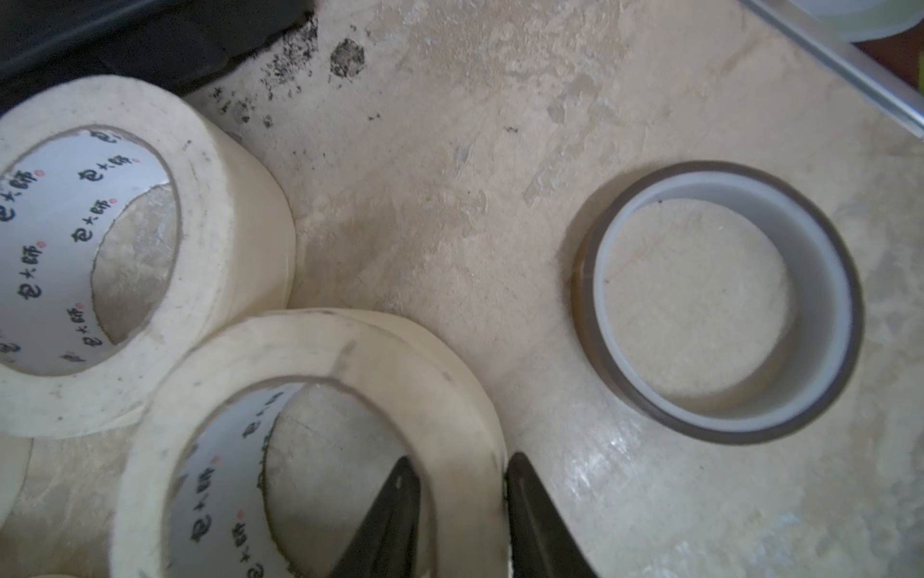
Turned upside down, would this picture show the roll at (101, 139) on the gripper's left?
No
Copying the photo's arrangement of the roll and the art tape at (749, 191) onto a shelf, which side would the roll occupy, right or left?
Left
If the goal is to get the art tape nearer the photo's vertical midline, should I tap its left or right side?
Right
